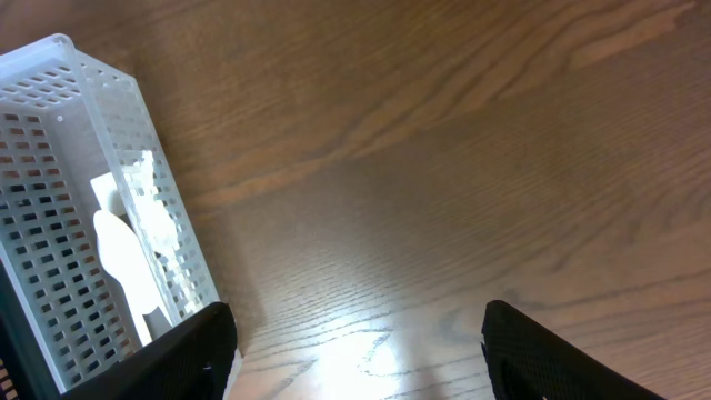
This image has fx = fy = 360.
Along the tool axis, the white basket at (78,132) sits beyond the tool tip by 0.287 m.
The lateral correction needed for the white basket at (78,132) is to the left.
